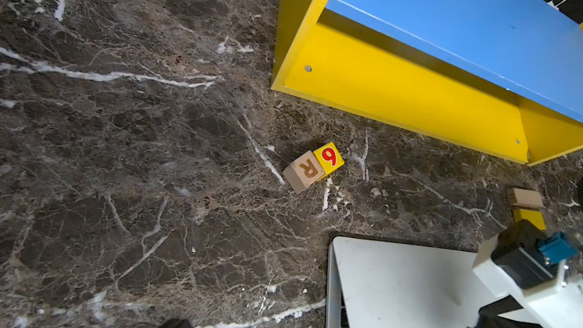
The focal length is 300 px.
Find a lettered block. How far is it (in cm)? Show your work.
Location: (304, 170)
Endpoints: (288, 182), (318, 161)
Apparent size = √((318 − 288)² + (182 − 161)²) = 37 px
Actual size ≈ 3.8 cm
Depth = focal length × actual size ÷ apparent size = 300 × 3.8 ÷ 37 = 30.8 cm
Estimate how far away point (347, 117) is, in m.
0.40
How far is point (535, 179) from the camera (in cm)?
56.3
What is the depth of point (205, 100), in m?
0.32
